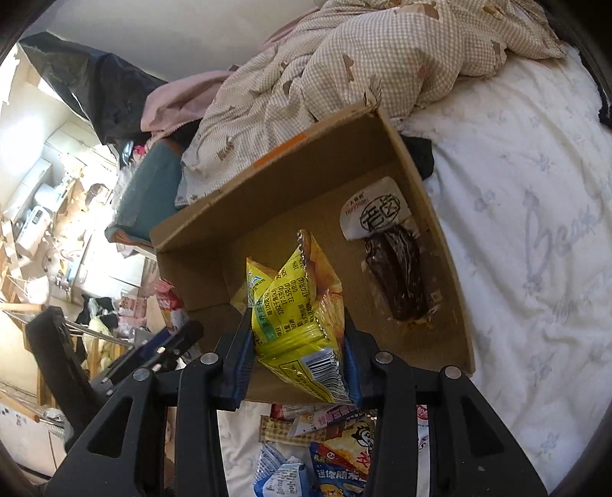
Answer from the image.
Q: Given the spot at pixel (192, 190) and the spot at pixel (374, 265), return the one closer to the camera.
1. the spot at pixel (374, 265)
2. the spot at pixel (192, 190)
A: 1. the spot at pixel (374, 265)
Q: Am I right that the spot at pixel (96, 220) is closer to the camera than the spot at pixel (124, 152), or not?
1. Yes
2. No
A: 2. No
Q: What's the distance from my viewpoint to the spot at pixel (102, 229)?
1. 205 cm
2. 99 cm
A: 1. 205 cm
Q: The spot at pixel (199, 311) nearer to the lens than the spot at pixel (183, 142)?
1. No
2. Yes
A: 2. Yes
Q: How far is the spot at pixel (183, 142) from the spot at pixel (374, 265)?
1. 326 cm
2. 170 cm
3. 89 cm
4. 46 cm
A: 3. 89 cm
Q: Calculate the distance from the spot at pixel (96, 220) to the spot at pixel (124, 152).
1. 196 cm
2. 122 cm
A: 1. 196 cm
